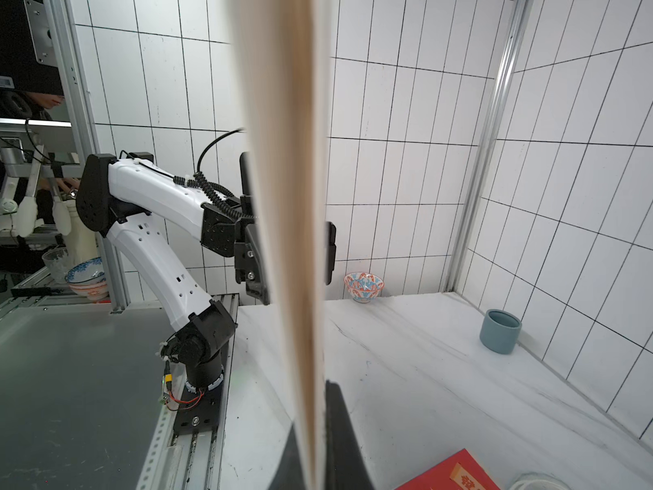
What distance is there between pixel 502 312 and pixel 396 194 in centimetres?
39.2

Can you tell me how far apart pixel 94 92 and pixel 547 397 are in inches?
42.52

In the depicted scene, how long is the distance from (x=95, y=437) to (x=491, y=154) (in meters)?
1.054

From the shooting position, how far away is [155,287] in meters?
0.446

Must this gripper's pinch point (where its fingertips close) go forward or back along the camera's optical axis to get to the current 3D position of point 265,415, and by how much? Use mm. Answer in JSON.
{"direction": "forward", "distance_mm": 380}

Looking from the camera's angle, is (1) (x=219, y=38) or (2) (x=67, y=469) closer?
(2) (x=67, y=469)

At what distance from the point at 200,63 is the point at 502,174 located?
0.801 metres

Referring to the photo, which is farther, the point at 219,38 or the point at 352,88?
the point at 352,88

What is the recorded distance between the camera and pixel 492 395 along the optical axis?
0.546 m

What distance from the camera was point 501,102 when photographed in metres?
0.752

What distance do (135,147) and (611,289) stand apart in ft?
3.348

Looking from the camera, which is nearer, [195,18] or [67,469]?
[67,469]

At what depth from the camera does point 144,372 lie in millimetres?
531

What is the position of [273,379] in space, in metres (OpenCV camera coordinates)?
(-0.106, 0.249, 0.543)

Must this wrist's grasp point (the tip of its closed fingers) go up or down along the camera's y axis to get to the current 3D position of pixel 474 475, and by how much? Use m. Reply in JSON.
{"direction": "down", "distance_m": 0.264}

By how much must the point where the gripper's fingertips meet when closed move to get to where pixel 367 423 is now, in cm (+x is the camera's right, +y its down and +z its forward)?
(7.2, 23.7, 38.0)

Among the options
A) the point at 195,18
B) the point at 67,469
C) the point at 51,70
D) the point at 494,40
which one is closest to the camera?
the point at 67,469

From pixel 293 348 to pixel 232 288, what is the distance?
2.586 ft

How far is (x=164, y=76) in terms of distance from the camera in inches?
22.46

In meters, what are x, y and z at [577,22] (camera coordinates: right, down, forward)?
(0.527, -0.435, 0.587)

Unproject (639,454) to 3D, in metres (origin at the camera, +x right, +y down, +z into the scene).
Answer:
(0.515, 0.321, 0.462)

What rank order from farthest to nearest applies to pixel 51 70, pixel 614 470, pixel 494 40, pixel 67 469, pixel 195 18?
pixel 494 40 → pixel 51 70 → pixel 195 18 → pixel 614 470 → pixel 67 469

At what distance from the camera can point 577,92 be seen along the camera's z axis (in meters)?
0.589

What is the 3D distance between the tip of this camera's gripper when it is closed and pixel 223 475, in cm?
41.4

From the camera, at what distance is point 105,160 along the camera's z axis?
0.406 m

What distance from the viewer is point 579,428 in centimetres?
49.7

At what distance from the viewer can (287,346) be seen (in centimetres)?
7.1
